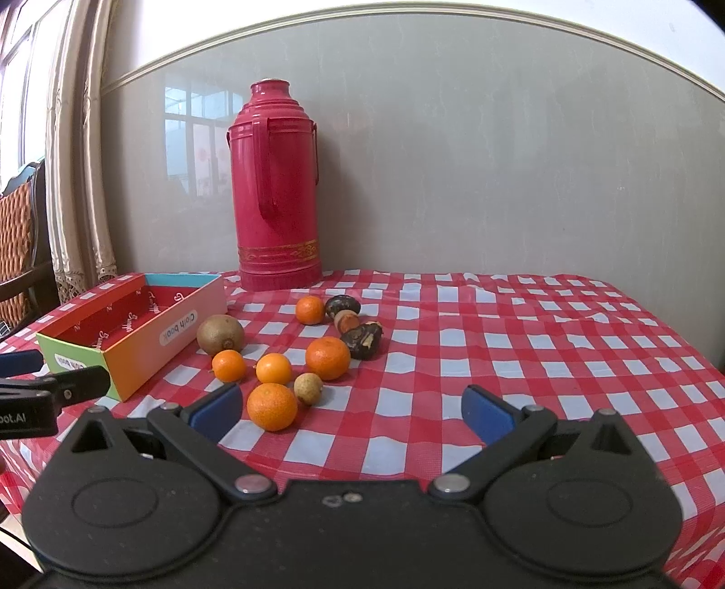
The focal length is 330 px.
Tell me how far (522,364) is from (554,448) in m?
0.28

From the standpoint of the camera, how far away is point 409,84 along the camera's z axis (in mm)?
534

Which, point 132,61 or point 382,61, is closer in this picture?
point 382,61

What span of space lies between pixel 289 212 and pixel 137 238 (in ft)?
1.77

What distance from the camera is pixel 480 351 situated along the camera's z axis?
359mm

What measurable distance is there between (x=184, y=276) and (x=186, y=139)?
397 millimetres

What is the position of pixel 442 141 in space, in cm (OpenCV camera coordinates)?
(16.8, -31.2, 56.5)

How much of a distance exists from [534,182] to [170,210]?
817mm

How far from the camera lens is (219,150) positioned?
0.65 meters

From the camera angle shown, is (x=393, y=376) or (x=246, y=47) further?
(x=246, y=47)

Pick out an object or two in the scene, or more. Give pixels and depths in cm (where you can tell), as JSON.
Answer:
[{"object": "colourful open box", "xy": [132, 335], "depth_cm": 28.9}, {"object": "small tan fruit", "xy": [308, 388], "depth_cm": 27.9}, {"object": "tablecloth", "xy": [543, 362], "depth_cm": 32.6}, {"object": "tall pink-red thermos flask", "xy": [275, 186], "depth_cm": 49.5}, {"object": "brown kiwi", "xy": [220, 335], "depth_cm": 34.9}, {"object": "chair", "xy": [21, 254]}]

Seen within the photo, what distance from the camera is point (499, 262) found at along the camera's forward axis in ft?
2.05

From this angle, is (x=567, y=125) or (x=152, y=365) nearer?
(x=152, y=365)

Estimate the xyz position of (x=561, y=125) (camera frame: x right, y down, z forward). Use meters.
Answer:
(0.408, -0.357, 0.499)

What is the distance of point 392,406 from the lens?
0.28 metres

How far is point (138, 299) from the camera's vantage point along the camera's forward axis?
48.3cm

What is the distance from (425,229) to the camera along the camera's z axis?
63.3cm

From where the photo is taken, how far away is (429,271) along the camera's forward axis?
0.66 m
